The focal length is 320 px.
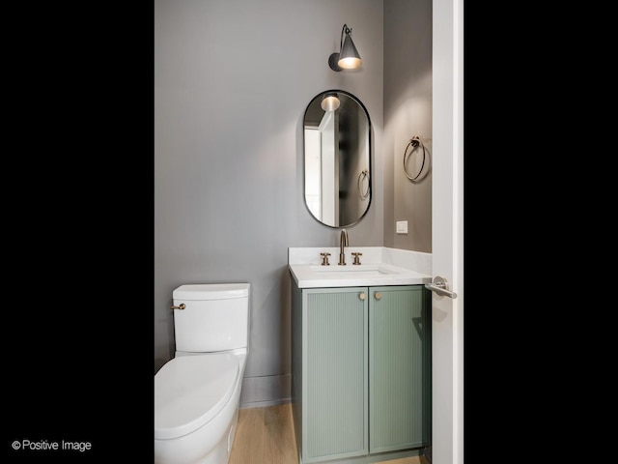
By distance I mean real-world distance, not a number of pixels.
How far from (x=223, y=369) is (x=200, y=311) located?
336mm

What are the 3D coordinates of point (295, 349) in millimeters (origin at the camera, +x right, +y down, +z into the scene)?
(-61, 551, 1480)

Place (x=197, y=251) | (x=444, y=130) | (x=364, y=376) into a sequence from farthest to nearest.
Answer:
(x=197, y=251) > (x=364, y=376) > (x=444, y=130)

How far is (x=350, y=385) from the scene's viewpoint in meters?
1.24

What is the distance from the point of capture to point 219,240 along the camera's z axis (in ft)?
5.62

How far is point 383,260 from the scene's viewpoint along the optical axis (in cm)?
183

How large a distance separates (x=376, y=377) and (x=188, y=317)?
2.92 feet

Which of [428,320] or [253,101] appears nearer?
[428,320]

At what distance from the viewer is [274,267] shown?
1.75 m

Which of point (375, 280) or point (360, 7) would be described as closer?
point (375, 280)

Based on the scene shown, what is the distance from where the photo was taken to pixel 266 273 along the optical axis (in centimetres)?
175

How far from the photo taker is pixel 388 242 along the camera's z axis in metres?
1.80

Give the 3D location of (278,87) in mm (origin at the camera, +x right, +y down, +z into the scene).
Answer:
(-170, -807, 1762)

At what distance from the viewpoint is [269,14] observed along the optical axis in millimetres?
1751

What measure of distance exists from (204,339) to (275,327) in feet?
1.34

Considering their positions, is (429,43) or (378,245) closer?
(429,43)

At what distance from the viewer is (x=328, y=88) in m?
1.82

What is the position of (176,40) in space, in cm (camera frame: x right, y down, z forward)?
(-71, -102, 168)

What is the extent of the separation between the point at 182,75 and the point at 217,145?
0.41 meters

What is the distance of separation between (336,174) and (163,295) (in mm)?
1156

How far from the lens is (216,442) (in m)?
1.04

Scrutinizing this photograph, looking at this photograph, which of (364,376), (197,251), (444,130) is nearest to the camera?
(444,130)

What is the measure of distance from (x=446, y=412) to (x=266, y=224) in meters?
1.18
